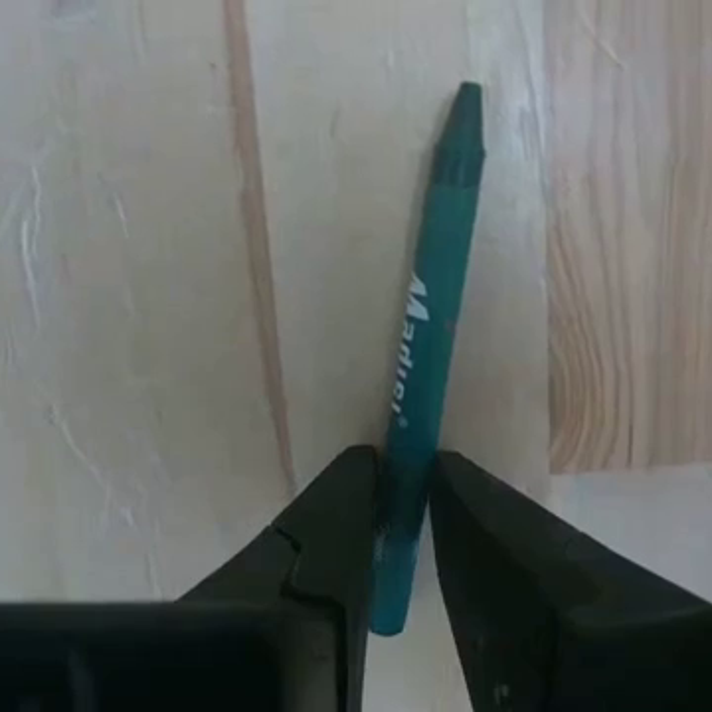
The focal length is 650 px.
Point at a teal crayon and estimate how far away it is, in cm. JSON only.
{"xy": [434, 295], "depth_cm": 9.0}
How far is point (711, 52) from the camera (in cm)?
8.3
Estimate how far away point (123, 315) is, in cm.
9.0
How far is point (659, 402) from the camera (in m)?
0.094
